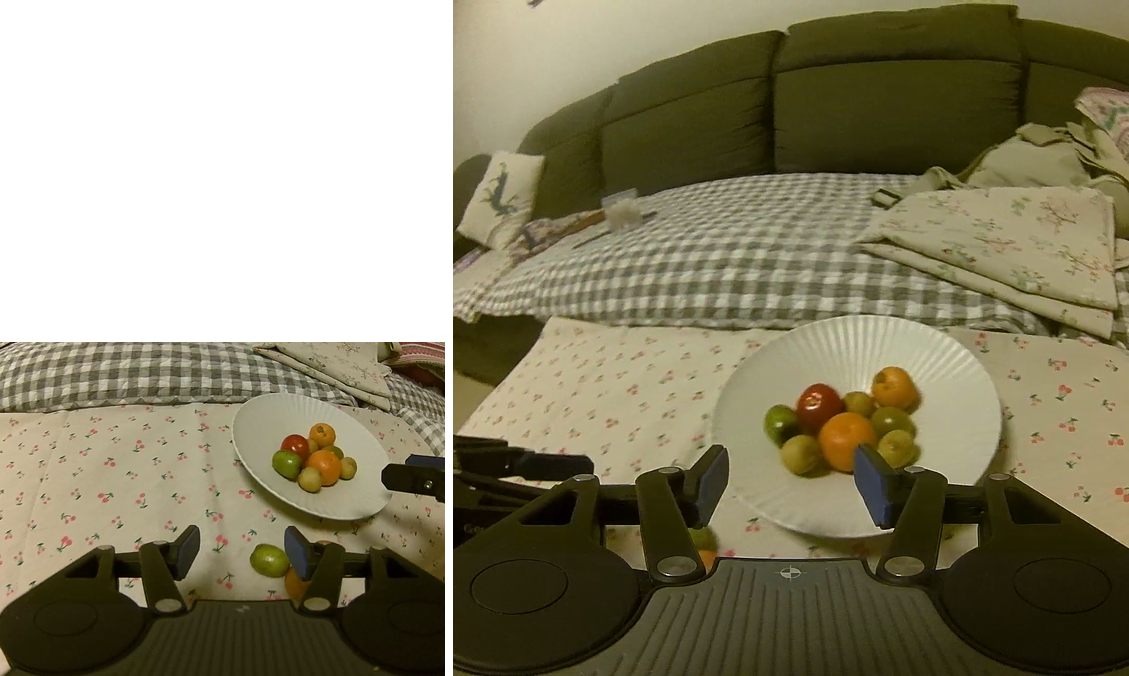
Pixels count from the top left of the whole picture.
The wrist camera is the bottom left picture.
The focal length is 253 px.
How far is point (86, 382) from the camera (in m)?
0.300
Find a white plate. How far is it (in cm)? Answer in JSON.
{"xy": [269, 420], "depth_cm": 33.1}
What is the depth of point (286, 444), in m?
0.287
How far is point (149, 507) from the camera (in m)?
0.236
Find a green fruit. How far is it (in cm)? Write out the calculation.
Position in the image: (269, 561)
Opposite edges: (262, 575), (277, 546)
Size in the image = √((277 − 262)² + (575 − 546)²) = 33 px
Real size ≈ 2.8 cm
Depth = focal length × real size ÷ size in the image = 253 × 2.8 ÷ 33 = 21.5 cm
